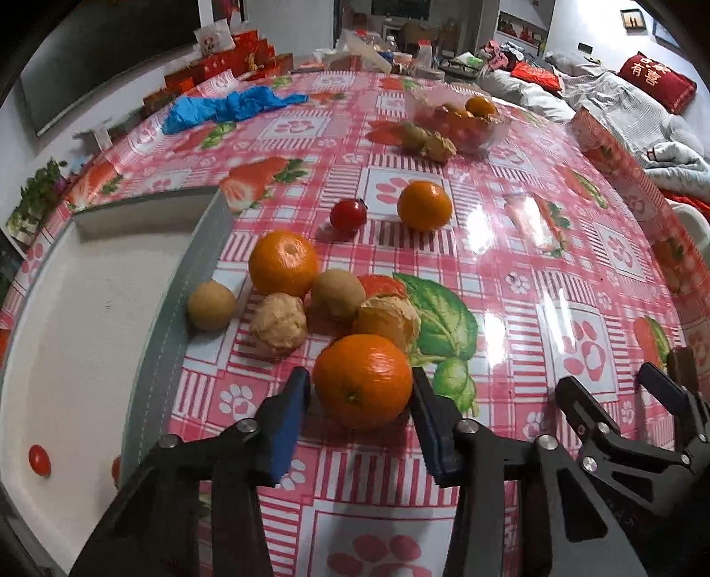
Input: In 'the large orange @ 360,375 is ___ the camera than the small red tomato @ 349,215', which phrase, closer to or farther from, would make the sentence wrong?
Output: farther from
Input: If the camera's view of one object were obstructed by the other after lining them up, which would be doing the obstructing, the small red tomato @ 349,215 or the large orange @ 360,375?
Output: the large orange
